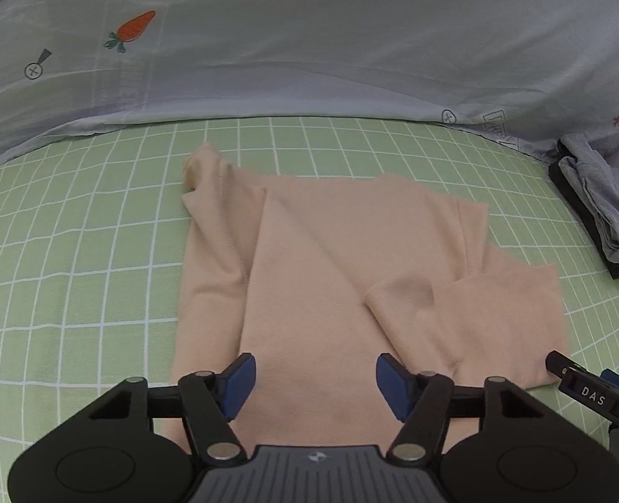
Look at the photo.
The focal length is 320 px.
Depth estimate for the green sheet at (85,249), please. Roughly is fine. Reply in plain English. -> Approximately 0.23 m.
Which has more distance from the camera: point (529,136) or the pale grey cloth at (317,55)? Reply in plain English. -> Point (529,136) is farther.
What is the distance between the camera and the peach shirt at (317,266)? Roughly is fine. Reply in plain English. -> It's about 0.21 m away.
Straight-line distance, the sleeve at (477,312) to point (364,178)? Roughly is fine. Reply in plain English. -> About 0.17 m.
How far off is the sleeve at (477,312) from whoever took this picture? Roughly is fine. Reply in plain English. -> Close to 0.25 m.
